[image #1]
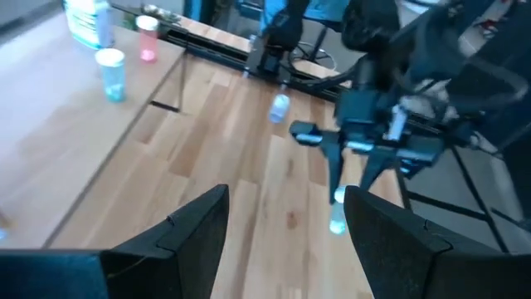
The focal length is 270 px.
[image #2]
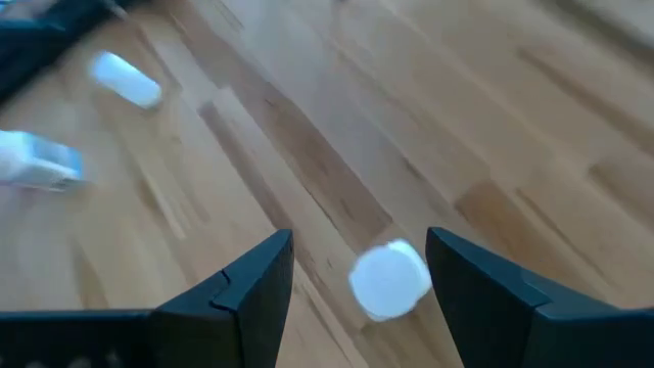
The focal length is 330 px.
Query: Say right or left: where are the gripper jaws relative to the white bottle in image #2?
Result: right
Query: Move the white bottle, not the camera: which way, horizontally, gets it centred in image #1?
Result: right
